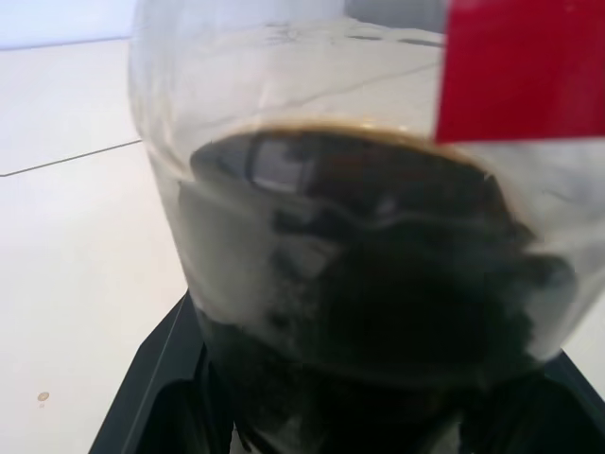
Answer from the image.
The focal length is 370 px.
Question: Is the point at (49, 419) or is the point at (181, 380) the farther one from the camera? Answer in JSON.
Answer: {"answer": "point at (49, 419)"}

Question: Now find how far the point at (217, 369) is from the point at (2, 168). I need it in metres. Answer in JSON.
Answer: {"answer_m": 0.242}

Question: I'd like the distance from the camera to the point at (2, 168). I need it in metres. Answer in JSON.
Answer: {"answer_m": 0.227}

